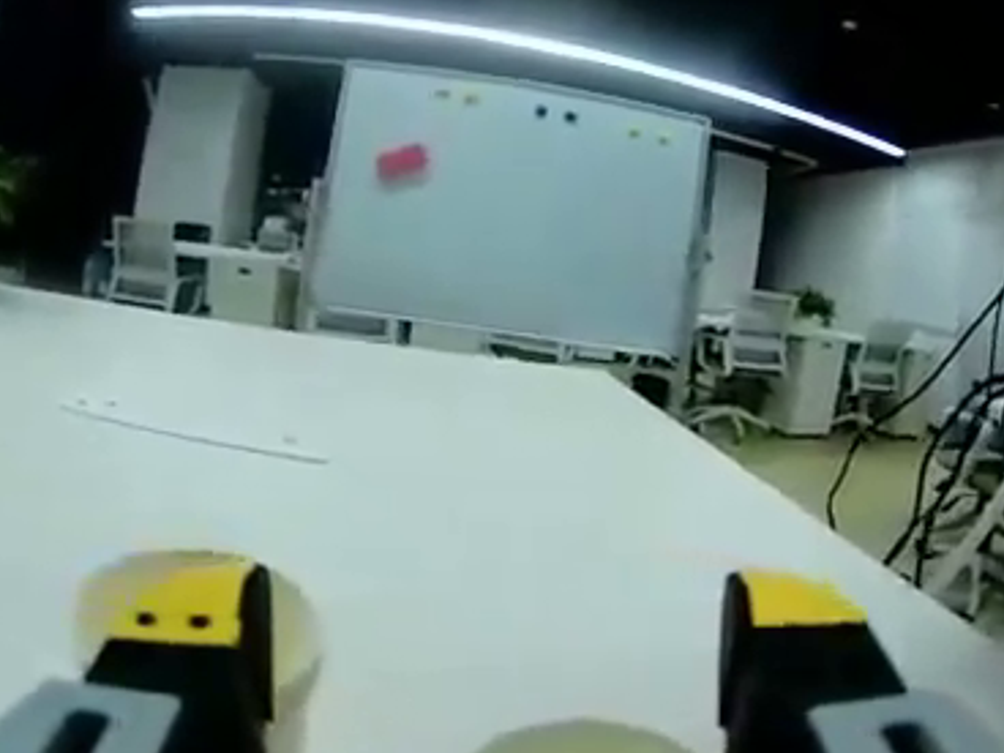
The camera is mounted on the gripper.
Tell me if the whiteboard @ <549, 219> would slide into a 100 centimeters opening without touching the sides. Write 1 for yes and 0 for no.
1
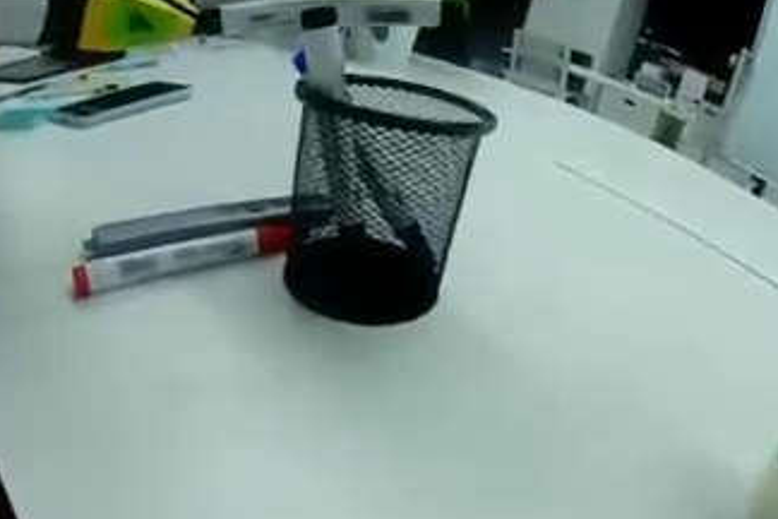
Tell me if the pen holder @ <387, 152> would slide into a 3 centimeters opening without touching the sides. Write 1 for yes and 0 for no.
0
